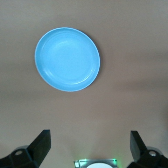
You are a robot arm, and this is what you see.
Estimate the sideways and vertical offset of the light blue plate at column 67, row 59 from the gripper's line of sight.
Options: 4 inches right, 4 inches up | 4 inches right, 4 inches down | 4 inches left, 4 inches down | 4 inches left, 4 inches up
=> 4 inches left, 4 inches up
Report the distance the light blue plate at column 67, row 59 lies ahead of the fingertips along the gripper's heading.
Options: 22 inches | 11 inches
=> 11 inches
